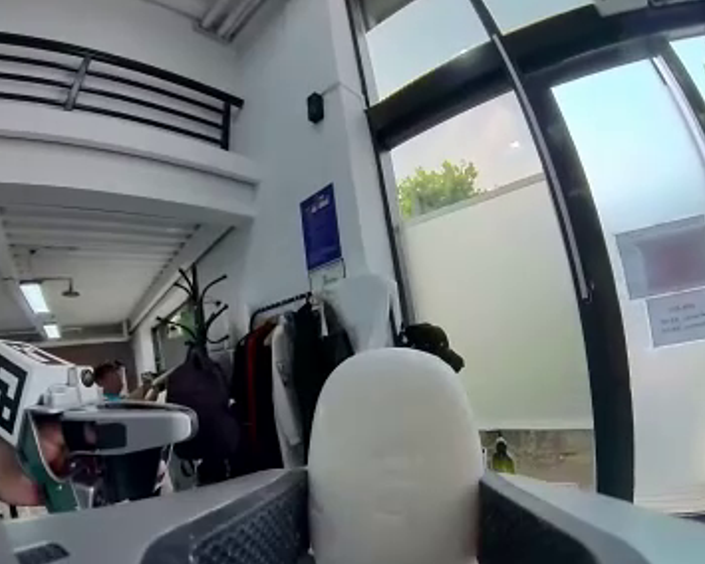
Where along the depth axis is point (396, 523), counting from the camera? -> That's 7.0 centimeters.
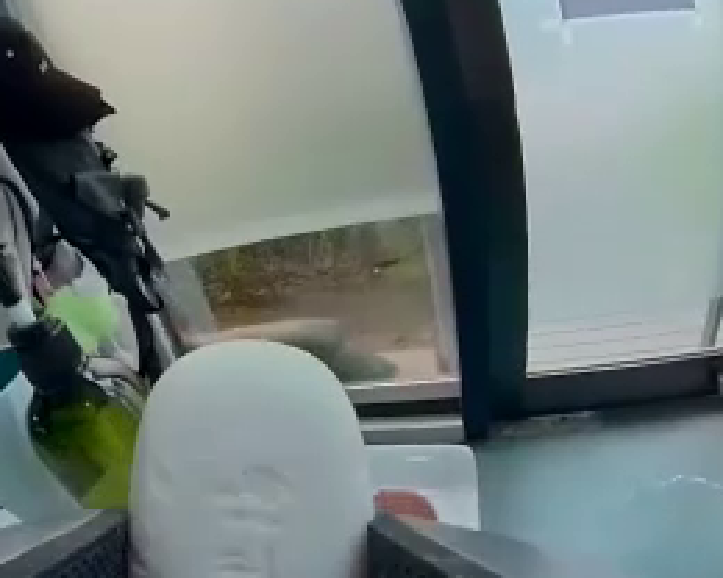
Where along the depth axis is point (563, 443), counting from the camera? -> That's 109.7 centimeters.
